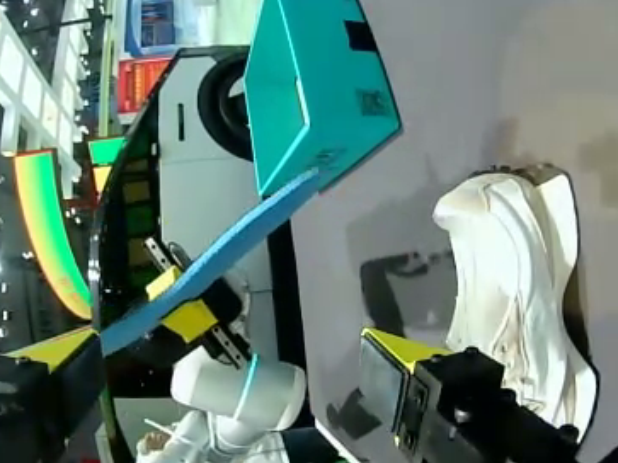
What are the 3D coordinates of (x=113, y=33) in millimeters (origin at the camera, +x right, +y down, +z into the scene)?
(-4098, -4383, 6179)

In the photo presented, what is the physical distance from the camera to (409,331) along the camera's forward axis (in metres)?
0.514

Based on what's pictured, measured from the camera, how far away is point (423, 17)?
15.05 inches

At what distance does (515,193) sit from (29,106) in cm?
838.3

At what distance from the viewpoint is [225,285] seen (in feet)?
1.021

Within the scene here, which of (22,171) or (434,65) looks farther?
(22,171)

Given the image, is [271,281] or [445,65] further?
[271,281]

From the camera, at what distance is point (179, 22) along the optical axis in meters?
6.044

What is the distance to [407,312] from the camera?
0.519 meters

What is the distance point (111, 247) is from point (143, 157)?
76.5 cm

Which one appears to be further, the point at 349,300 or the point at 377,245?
the point at 349,300

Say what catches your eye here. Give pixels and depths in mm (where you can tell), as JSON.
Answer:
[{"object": "insole", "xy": [215, 256]}, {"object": "shoe", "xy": [515, 266], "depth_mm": 224}]

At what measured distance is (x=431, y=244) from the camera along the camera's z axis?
0.456m

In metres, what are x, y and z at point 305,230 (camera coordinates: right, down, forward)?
(-0.009, -0.003, 0.949)

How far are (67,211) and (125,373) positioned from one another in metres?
4.978

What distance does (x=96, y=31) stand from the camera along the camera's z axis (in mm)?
6110

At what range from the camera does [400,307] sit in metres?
0.536

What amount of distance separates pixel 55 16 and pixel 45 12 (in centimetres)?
28.1
